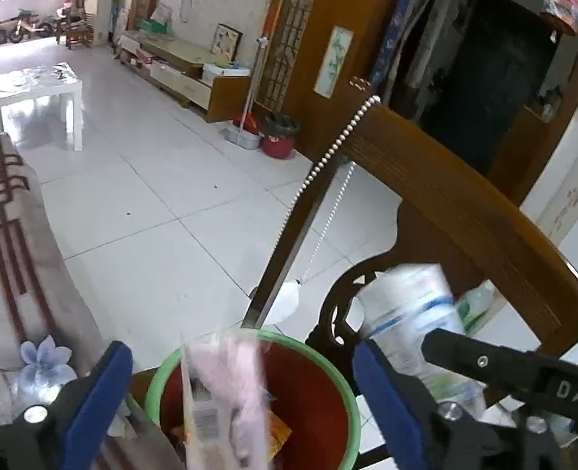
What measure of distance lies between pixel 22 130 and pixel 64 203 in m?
1.003

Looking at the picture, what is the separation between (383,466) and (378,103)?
1119 millimetres

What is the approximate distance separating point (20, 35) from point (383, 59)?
16.336ft

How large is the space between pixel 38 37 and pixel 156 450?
567.3 centimetres

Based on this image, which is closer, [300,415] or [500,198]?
[500,198]

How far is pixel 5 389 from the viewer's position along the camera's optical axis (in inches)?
7.11

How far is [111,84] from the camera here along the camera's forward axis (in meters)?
2.549

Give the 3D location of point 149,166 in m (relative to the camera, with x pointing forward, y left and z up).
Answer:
(1.739, 0.774, 0.394)

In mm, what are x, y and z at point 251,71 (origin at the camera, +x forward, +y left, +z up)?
(2319, 253, 1242)

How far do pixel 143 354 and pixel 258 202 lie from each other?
1.034m

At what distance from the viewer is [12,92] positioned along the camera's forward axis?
1185 mm

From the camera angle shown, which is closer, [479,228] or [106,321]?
[479,228]

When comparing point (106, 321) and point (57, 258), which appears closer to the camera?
point (57, 258)

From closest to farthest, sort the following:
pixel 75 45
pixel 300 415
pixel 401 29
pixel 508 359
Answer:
1. pixel 508 359
2. pixel 300 415
3. pixel 401 29
4. pixel 75 45

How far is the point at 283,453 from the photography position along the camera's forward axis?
1.460ft

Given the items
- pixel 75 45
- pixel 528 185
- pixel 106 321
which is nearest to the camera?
pixel 106 321

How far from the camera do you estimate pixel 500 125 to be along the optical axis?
285.1cm

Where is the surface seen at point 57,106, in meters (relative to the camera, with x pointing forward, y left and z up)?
(2.016, 1.755, 1.046)

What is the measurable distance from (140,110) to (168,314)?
1822 mm

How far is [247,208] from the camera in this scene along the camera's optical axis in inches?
67.21

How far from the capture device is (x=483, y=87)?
111.10 inches

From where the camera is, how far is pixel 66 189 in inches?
55.32

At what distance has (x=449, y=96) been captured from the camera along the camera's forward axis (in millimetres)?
3099
